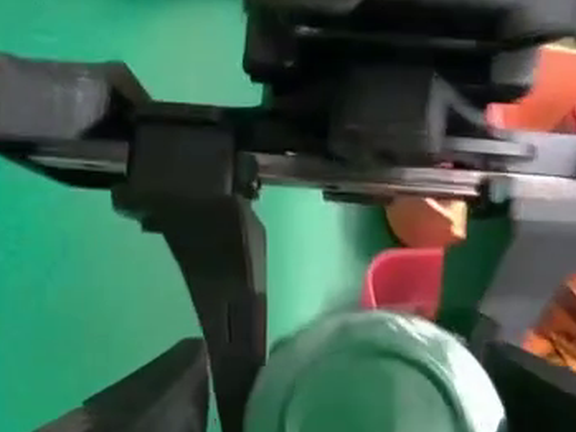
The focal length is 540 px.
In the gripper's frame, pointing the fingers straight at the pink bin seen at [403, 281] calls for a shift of 5.2cm to the right and 6.8cm down.
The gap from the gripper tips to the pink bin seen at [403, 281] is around 23.0cm.
